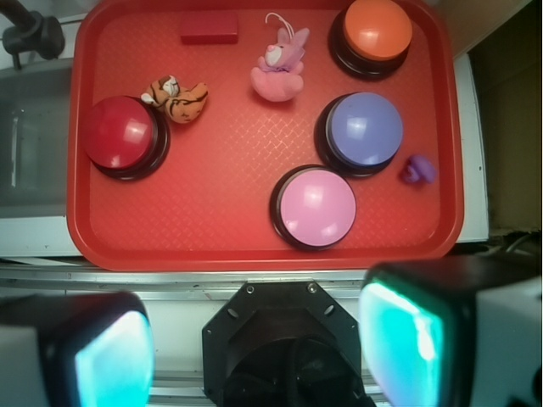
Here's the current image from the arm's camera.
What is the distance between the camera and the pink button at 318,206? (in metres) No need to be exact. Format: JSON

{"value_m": 0.27}

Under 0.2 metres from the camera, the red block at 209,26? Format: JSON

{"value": false}

